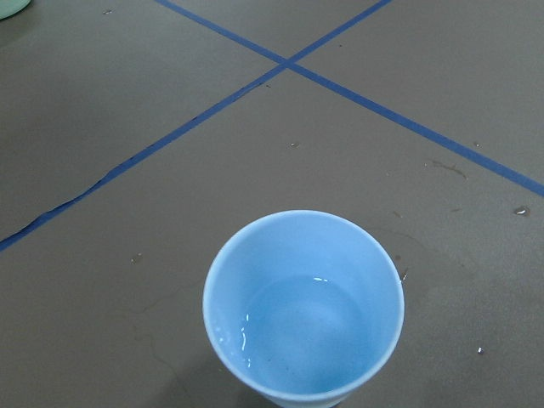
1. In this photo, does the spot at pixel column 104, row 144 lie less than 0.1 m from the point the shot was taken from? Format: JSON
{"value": false}
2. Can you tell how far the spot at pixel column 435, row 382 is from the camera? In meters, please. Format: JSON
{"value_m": 0.202}
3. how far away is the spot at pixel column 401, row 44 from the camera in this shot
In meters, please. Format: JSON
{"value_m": 0.392}
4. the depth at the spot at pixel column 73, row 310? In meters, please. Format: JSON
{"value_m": 0.244}
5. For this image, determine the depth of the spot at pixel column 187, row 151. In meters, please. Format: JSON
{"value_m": 0.324}
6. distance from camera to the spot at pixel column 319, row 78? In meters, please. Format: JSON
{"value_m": 0.369}
